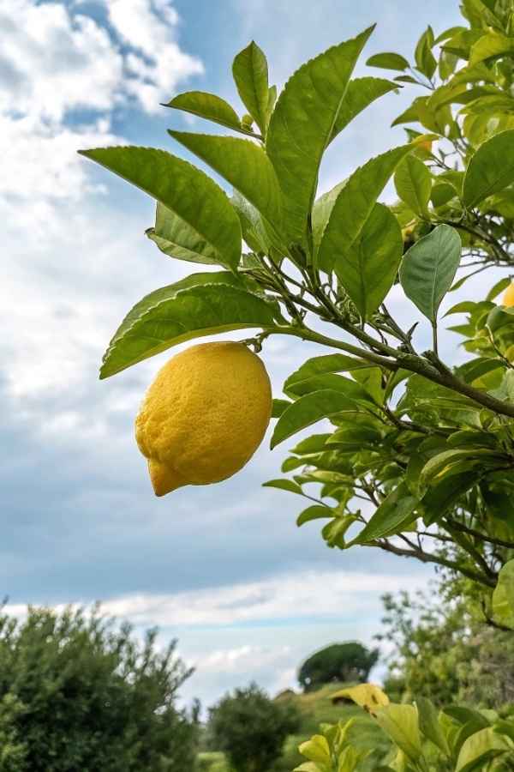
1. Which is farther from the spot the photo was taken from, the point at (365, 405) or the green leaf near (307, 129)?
The point at (365, 405) is deeper.
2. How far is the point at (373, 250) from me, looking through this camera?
I'd say 70.4 centimeters.
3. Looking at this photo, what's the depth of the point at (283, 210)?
Estimated at 66.7 centimeters.
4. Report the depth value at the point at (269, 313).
I'd estimate 68.5 centimeters.
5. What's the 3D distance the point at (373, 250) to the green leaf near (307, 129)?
Best guess: 9.3 centimeters.
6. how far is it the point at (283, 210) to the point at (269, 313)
Looks like 6.3 centimeters.
